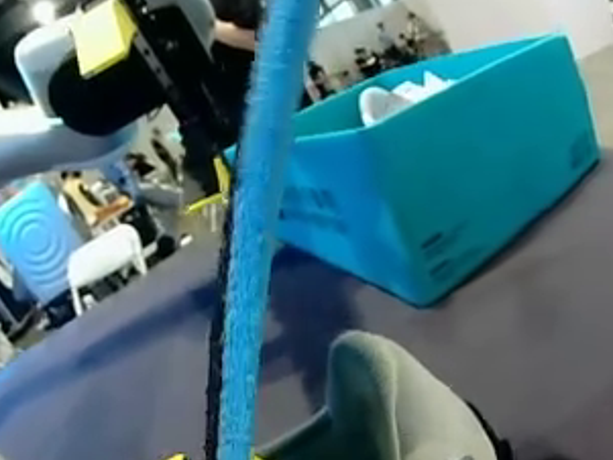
Need to know if pixel <353, 458> is further from the camera than pixel <497, 332>. (Y/N)

N

So how far is pixel <379, 153> from pixel <27, 226> (centimetres)? Roughly is fine. Number only.

319

Let me know how far beyond pixel <567, 448> pixel <304, 151> sits along the viewing direction. (in centimetres) Roughly is fine. Number only.

20

How far off is pixel <567, 448> from pixel <353, 458> (centimetres)? Roughly is fine. Number only.

13

What is the depth value of pixel <379, 153> (centimetres)? Roughly is fine. Number only.

27

Estimate the extra distance from the camera to pixel <27, 226> compared with pixel <467, 239>. (in centimetres) Roughly is fine. Number only.

237

